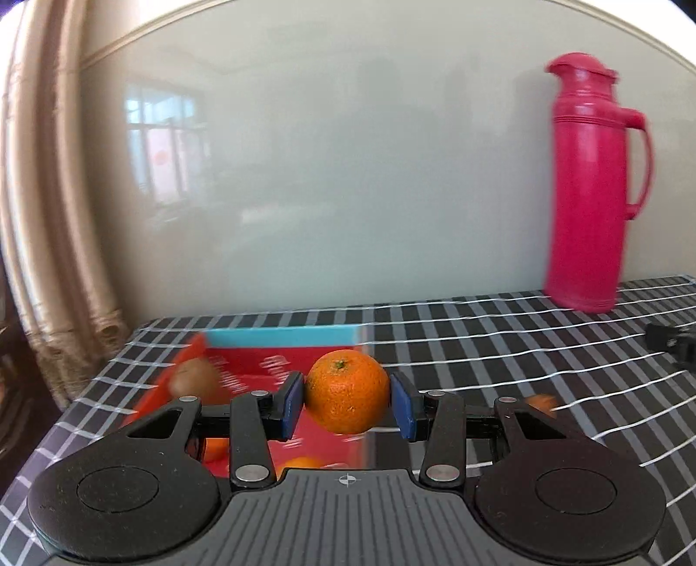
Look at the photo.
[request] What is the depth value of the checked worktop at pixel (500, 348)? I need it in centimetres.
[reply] 34.0 centimetres
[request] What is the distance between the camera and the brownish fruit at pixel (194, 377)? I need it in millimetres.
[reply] 240 millimetres
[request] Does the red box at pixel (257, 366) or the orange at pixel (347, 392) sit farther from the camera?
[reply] the red box
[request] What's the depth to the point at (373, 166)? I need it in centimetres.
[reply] 43.9 centimetres
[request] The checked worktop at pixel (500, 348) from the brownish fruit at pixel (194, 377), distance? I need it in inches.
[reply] 12.5 inches
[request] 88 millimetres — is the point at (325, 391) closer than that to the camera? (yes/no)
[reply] no
